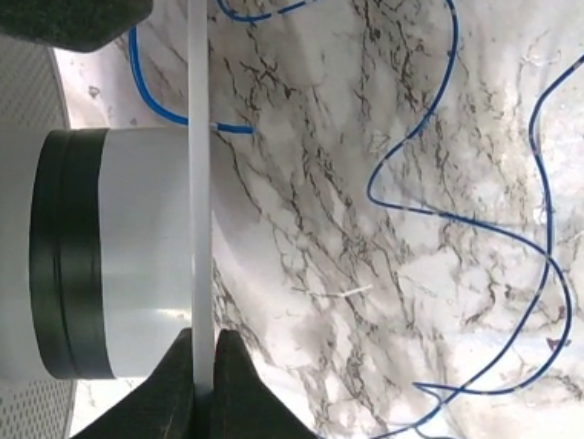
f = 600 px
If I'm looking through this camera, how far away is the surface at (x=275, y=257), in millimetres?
304 millimetres
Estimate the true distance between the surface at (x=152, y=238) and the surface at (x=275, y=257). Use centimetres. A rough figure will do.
13 centimetres
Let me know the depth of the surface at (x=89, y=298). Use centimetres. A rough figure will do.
18 centimetres
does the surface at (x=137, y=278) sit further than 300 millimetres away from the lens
no
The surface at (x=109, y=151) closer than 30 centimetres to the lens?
yes
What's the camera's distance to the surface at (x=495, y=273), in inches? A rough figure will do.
10 inches
